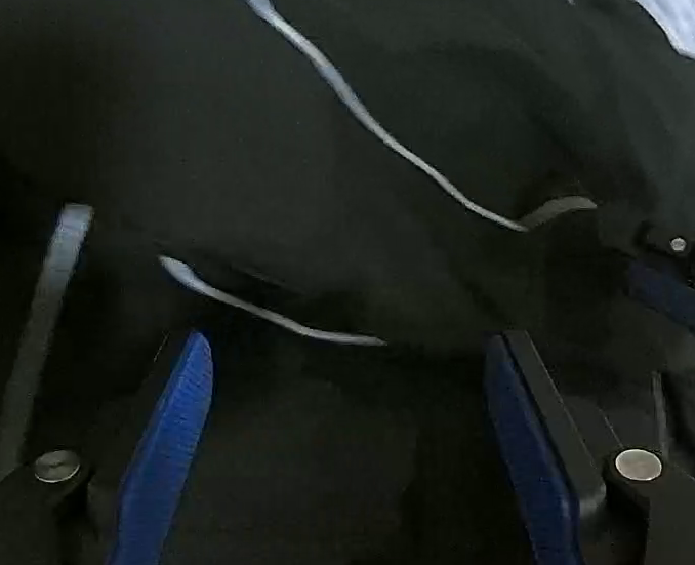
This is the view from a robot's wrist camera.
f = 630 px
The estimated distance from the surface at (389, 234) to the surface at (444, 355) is 5.7 centimetres.
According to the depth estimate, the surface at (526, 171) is 30.5 centimetres from the camera.
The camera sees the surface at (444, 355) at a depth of 26.2 centimetres.
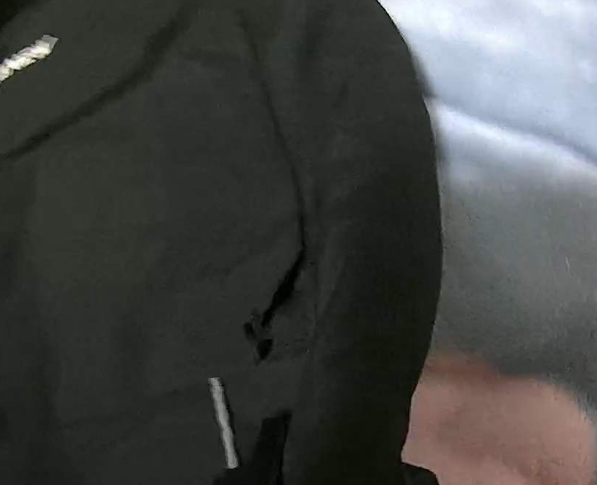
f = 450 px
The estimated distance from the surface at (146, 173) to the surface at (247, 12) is 6.8 centimetres.
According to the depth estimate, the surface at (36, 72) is 18.0 centimetres from the camera.
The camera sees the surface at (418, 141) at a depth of 10.9 centimetres.
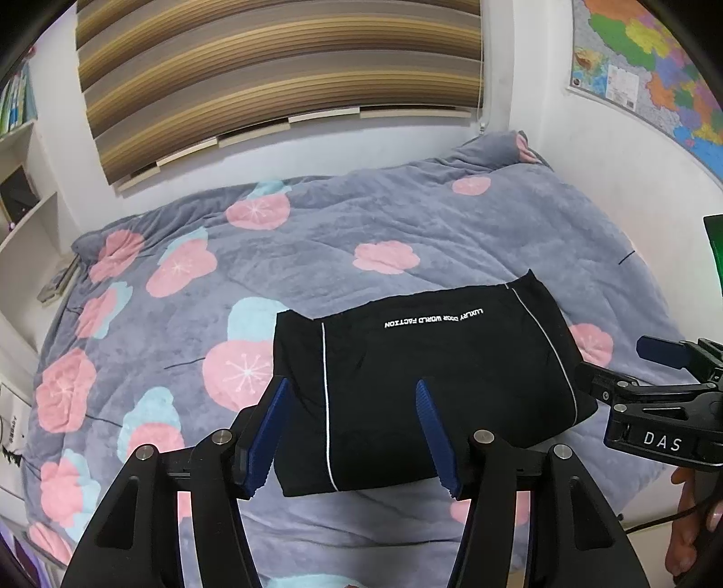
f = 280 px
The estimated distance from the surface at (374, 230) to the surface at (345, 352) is 39.8 centimetres.
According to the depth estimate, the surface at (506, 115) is 75.2 centimetres from the camera.
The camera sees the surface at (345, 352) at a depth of 49.7 centimetres.
